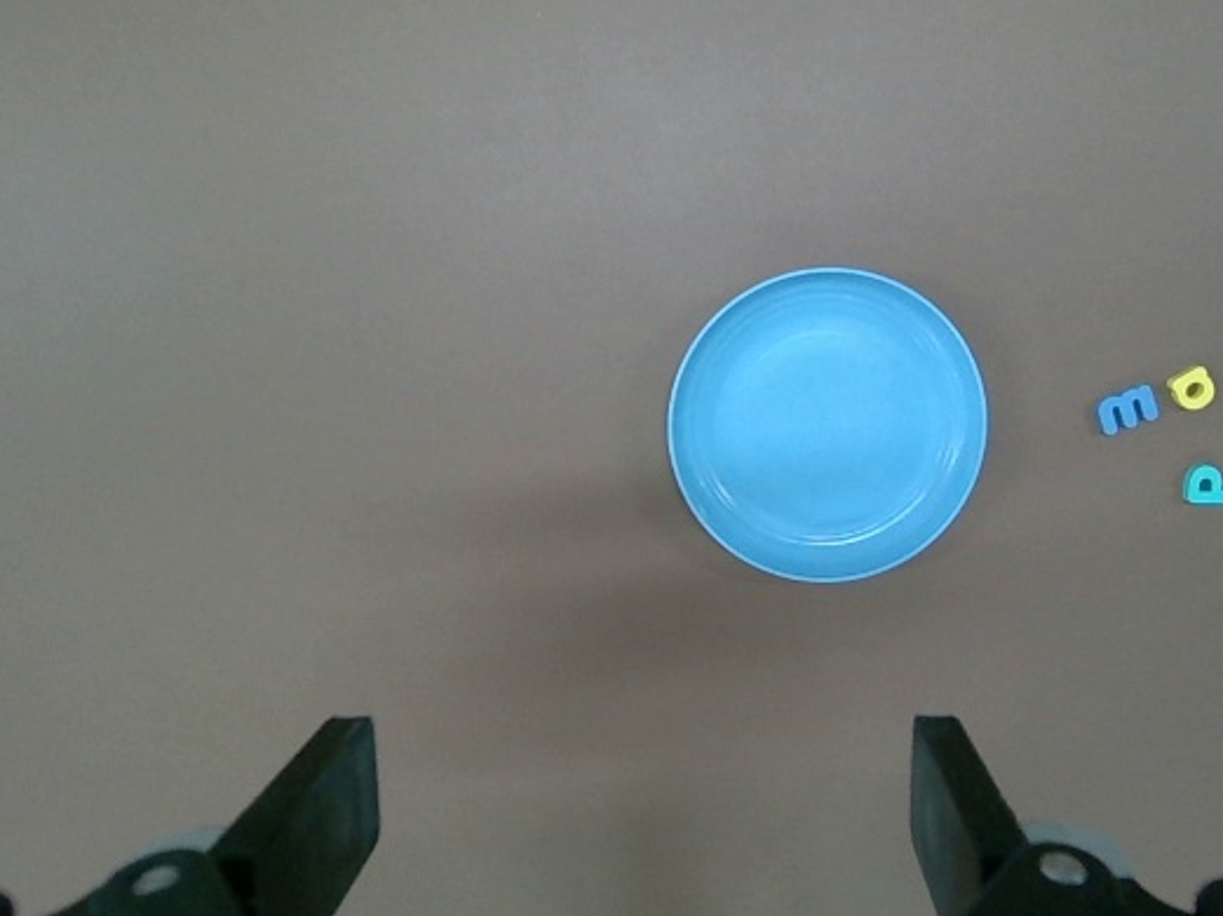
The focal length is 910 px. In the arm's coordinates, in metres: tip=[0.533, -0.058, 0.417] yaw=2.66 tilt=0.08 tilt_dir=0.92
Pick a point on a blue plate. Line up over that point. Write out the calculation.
Blue plate: at (829, 412)
Going straight down, the gripper lands at: (696, 387)
Offset right in the image: about 0.084 m
Offset up in the image: about -0.019 m
Image right, in the arm's axes = (cos(yaw), sin(yaw)) = (cos(2.66), sin(2.66)) = (-0.886, 0.463)
Image up, in the arm's axes = (-sin(yaw), cos(yaw)) = (-0.463, -0.886)
Move = offset right * image right + offset up * image up = 0.084 * (-0.886, 0.463) + (-0.019) * (-0.463, -0.886) = (-0.066, 0.056) m
Goal = tip + move = (0.533, -0.058) + (-0.066, 0.056) = (0.467, -0.002) m
Length of the move = sqrt((-0.066)^2 + 0.056^2) = 0.087 m
Lined up before the move (within 0.02 m)? 0.087 >= 0.02, so no
